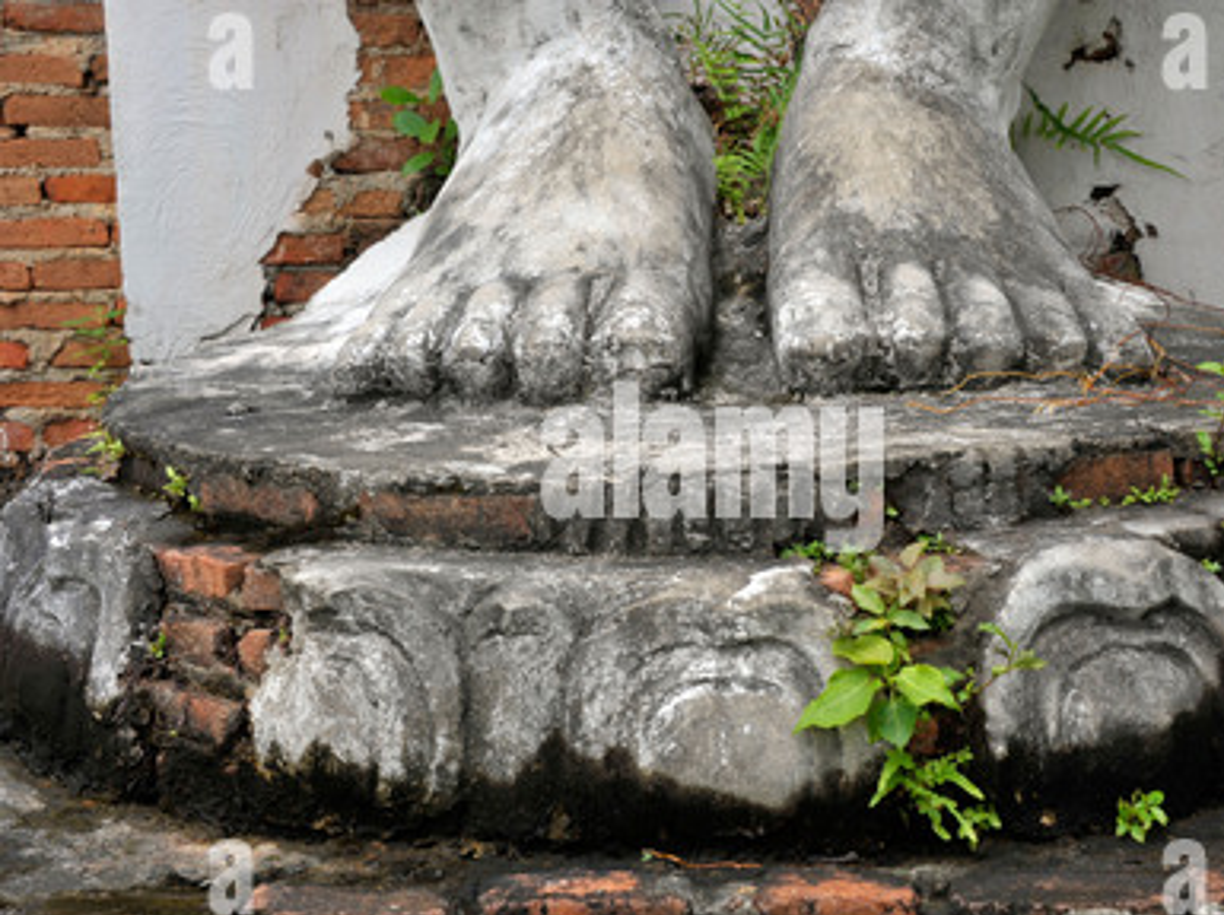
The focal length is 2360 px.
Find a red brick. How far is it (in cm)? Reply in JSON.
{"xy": [580, 913], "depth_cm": 208.9}
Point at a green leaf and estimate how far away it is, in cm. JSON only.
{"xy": [840, 700], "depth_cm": 211.3}
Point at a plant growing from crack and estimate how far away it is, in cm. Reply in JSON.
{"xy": [910, 687], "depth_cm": 211.3}
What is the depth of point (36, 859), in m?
2.272
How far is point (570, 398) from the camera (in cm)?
256.4
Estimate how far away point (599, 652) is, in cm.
218.0
